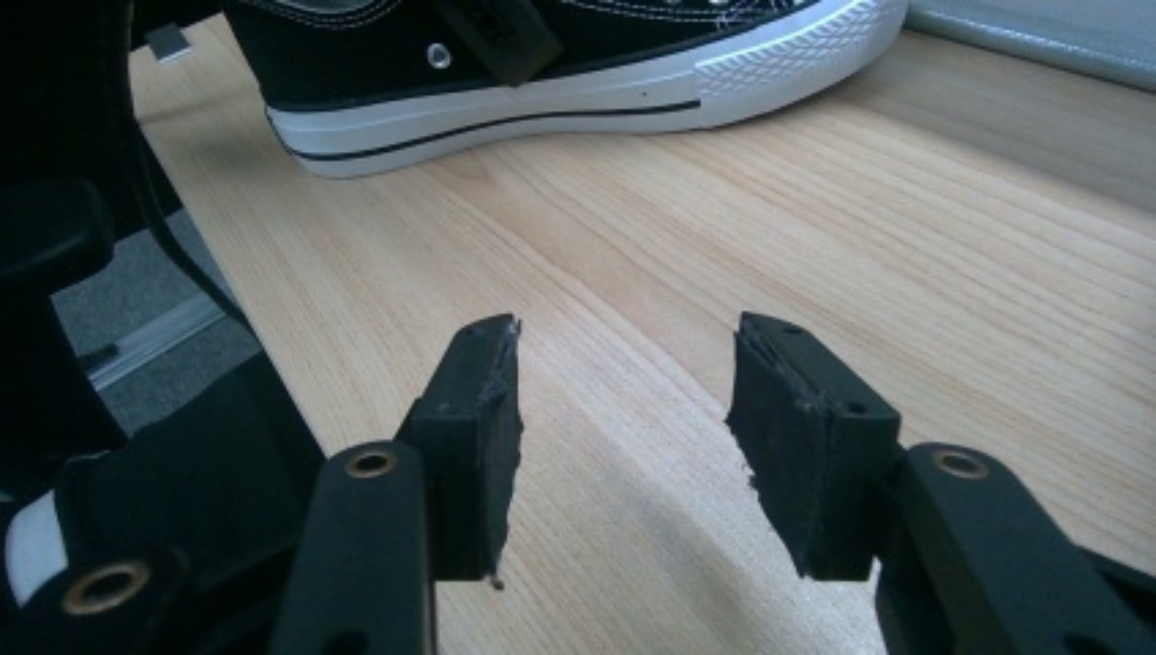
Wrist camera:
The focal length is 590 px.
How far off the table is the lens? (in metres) 0.142
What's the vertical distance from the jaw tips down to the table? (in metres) 0.048
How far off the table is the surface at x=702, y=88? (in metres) 0.019
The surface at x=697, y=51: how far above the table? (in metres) 0.030
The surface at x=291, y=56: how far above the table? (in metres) 0.047
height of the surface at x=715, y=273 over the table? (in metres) 0.000
